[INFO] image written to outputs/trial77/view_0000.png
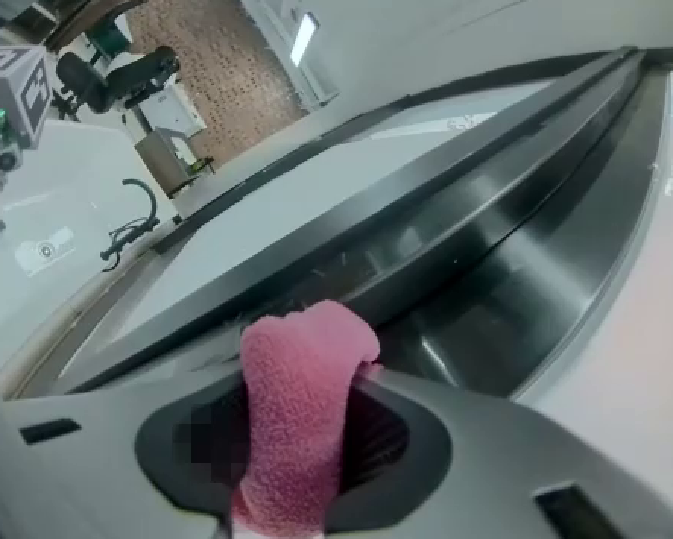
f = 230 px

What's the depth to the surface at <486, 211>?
The camera sees the surface at <486, 211> at a depth of 14 cm.
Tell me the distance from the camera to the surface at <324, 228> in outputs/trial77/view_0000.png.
From the lens, the surface at <324, 228> in outputs/trial77/view_0000.png is about 18 cm away.
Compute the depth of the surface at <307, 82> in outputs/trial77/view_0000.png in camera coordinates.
The camera depth at the surface at <307, 82> in outputs/trial77/view_0000.png is 265 cm.
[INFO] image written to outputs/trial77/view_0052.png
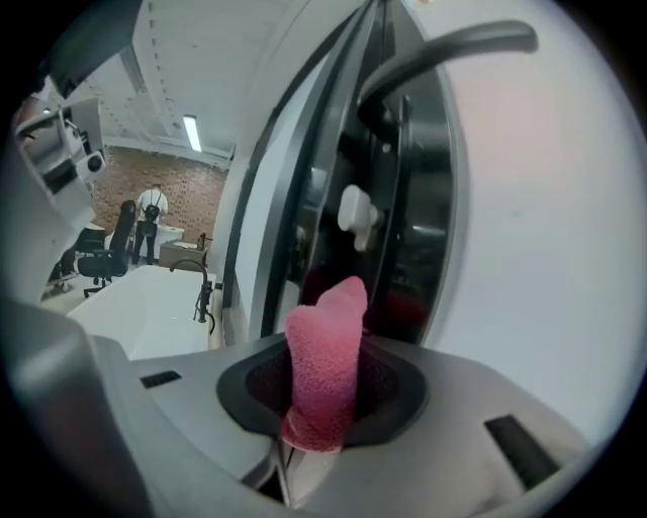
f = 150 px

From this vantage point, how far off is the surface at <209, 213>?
The camera depth at the surface at <209, 213> is 272 cm.
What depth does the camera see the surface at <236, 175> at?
In camera coordinates, the surface at <236, 175> has a depth of 201 cm.
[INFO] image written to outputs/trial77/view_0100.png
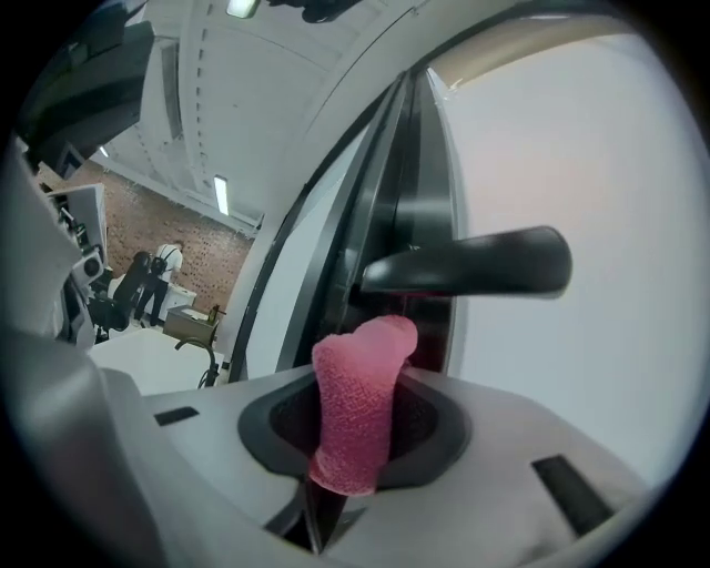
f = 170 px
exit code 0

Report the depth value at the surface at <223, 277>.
The camera sees the surface at <223, 277> at a depth of 275 cm.
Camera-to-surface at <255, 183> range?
From where the picture was taken, the surface at <255, 183> is about 200 cm away.
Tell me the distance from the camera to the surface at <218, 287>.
The range from the camera to the surface at <218, 287> is 267 cm.
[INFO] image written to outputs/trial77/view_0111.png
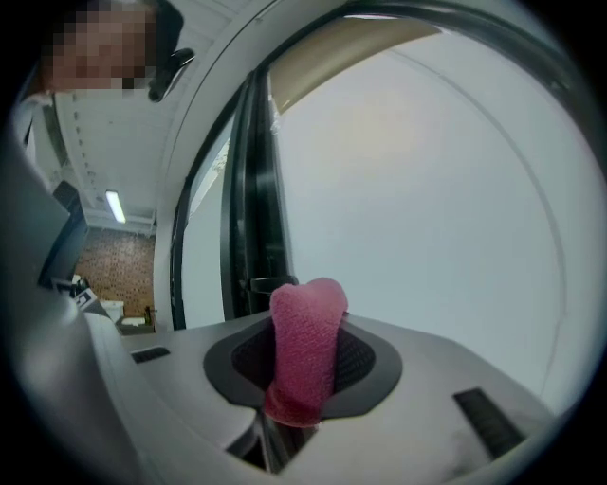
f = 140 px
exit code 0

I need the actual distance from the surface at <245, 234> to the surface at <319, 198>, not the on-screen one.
The distance from the surface at <245, 234> to the surface at <319, 198> is 17 cm.
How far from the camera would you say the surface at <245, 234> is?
The distance between the camera and the surface at <245, 234> comes out to 29 cm.
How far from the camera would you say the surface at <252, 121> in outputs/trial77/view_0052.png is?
The picture puts the surface at <252, 121> in outputs/trial77/view_0052.png at a depth of 159 cm.
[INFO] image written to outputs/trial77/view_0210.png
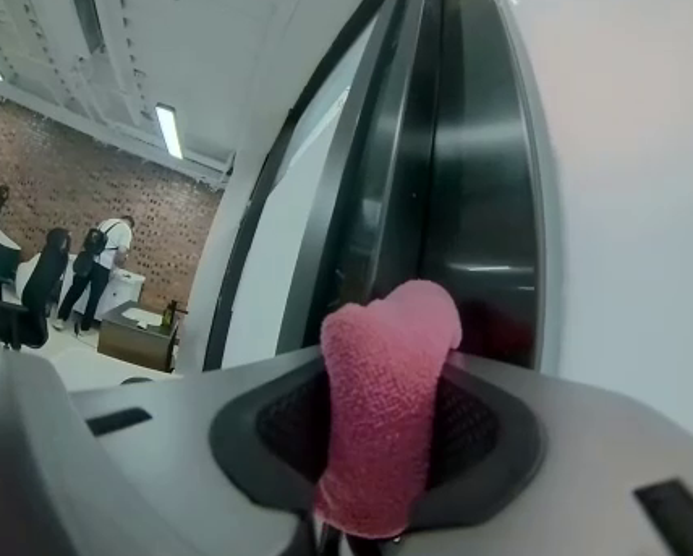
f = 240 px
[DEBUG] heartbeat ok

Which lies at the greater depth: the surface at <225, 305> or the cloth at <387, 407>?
When the surface at <225, 305> and the cloth at <387, 407> are compared by camera distance, the farther is the surface at <225, 305>.
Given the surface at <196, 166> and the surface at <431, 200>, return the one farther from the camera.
Of the surface at <196, 166> and the surface at <431, 200>, the camera is farther from the surface at <196, 166>.
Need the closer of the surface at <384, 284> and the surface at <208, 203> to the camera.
Of the surface at <384, 284> and the surface at <208, 203>, the lower depth value goes to the surface at <384, 284>.
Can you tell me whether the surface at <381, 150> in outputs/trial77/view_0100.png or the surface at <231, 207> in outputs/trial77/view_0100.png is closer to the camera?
Between the surface at <231, 207> in outputs/trial77/view_0100.png and the surface at <381, 150> in outputs/trial77/view_0100.png, the nearer to the camera turns out to be the surface at <381, 150> in outputs/trial77/view_0100.png.
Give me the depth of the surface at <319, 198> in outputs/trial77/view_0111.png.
The estimated depth of the surface at <319, 198> in outputs/trial77/view_0111.png from the camera is 24 cm.
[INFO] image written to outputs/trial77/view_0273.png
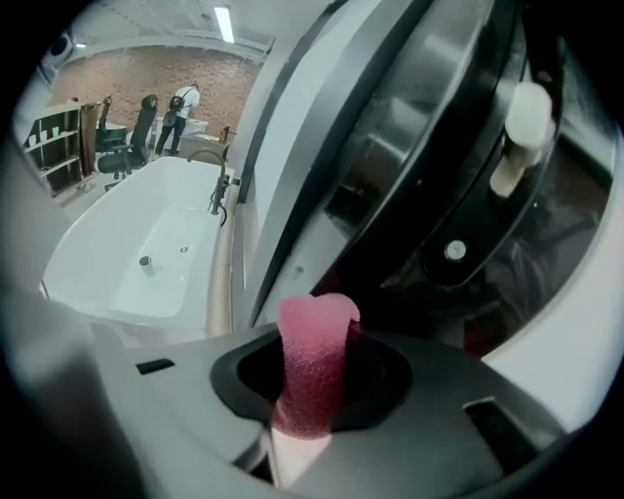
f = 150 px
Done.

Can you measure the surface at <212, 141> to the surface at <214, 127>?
A string stretched from the surface at <212, 141> to the surface at <214, 127> would measure 200 cm.
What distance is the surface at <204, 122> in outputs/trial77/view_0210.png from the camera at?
The surface at <204, 122> in outputs/trial77/view_0210.png has a depth from the camera of 212 cm.
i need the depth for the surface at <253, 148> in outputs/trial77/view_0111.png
Relative to the camera, the surface at <253, 148> in outputs/trial77/view_0111.png sits at a depth of 37 cm.
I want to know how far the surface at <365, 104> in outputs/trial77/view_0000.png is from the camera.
Judging by eye, the surface at <365, 104> in outputs/trial77/view_0000.png is 209 cm from the camera.
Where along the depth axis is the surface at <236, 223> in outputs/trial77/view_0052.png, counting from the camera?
From the lens, the surface at <236, 223> in outputs/trial77/view_0052.png is about 144 cm away.
